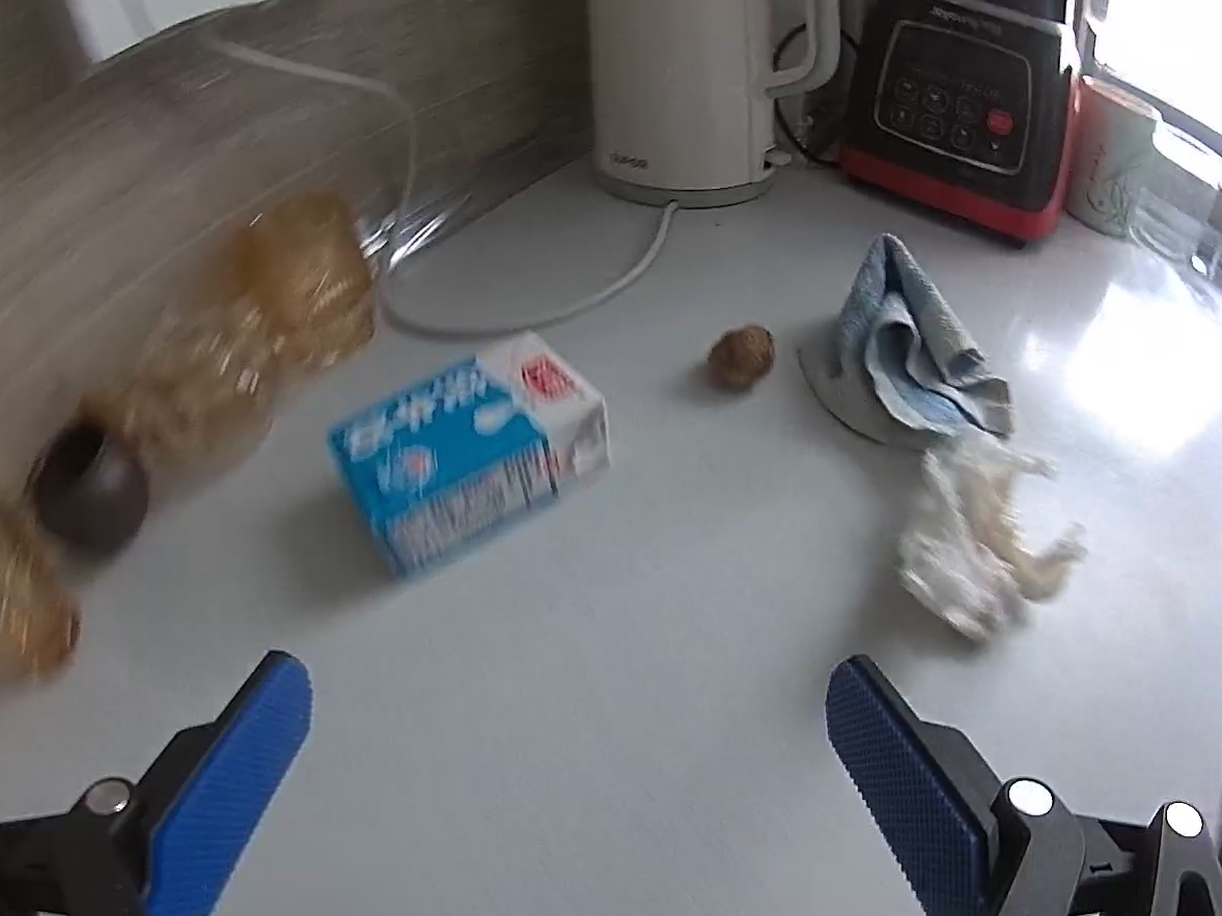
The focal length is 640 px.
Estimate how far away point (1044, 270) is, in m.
0.370
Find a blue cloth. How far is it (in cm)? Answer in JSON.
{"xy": [911, 352], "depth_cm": 27.5}
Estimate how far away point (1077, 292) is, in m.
0.351
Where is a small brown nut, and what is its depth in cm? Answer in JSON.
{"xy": [743, 356], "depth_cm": 29.5}
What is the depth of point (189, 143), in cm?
27.6
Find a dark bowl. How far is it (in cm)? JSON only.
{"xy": [91, 493], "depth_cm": 25.6}
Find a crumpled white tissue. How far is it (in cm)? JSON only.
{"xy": [979, 543], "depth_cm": 22.0}
